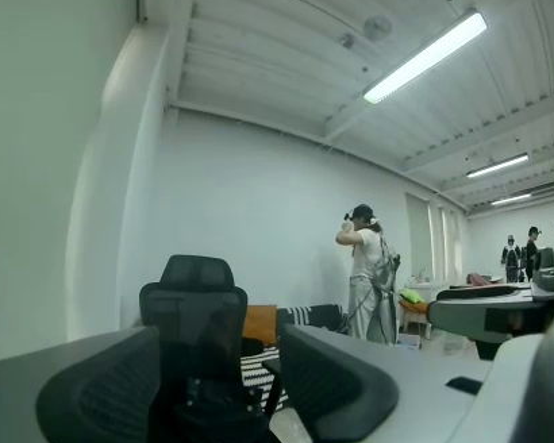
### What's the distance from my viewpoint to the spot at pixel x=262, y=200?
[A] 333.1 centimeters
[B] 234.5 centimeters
[B]

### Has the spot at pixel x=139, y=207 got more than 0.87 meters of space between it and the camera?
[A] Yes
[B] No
[A]

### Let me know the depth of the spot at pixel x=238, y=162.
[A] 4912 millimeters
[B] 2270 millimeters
[B]

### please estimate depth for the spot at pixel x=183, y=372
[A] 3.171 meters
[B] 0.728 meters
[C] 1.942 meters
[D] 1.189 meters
[B]

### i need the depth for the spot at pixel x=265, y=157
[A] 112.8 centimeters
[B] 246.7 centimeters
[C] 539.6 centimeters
[B]

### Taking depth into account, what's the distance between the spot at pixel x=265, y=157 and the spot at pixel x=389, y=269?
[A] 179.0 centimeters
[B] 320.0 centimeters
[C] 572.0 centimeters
[A]

